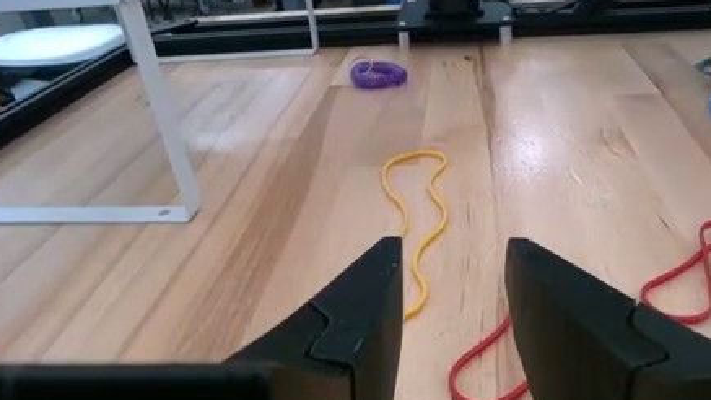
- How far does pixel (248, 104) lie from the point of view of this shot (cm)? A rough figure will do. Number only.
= 47
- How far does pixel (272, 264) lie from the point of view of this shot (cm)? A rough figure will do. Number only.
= 28
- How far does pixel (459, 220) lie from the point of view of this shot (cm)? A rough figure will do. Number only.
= 28
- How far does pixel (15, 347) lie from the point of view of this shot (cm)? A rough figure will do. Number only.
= 25
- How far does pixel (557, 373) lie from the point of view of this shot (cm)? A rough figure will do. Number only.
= 8
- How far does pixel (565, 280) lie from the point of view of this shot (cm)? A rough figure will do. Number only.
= 8
